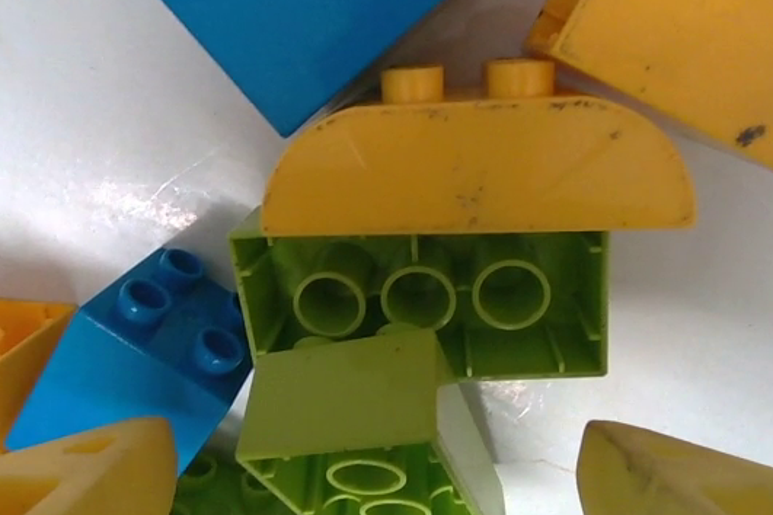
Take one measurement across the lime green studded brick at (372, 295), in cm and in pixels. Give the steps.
True size ≈ 6.3 cm
Edge pixels: (237, 286), (606, 311)
Size in the image = √((606 − 237)² + (311 − 286)²) = 370 px
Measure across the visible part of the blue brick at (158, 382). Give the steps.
True size ≈ 3.1 cm
Edge pixels: (65, 331), (222, 418)
Size in the image = √((222 − 65)² + (418 − 331)²) = 179 px
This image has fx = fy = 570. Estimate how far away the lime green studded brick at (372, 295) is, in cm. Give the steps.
Depth = focal length × true size ÷ size in the image = 570 × 6.3 ÷ 370 = 9.7 cm
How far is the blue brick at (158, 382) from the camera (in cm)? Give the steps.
Depth = focal length × true size ÷ size in the image = 570 × 3.1 ÷ 179 = 9.9 cm
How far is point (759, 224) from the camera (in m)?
0.11
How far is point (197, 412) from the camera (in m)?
0.10
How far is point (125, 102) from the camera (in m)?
0.12
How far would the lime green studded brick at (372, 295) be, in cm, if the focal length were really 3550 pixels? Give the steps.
Depth = focal length × true size ÷ size in the image = 3550 × 6.3 ÷ 370 = 60.4 cm
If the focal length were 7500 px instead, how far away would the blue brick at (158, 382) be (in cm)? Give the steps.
Depth = focal length × true size ÷ size in the image = 7500 × 3.1 ÷ 179 = 129.9 cm
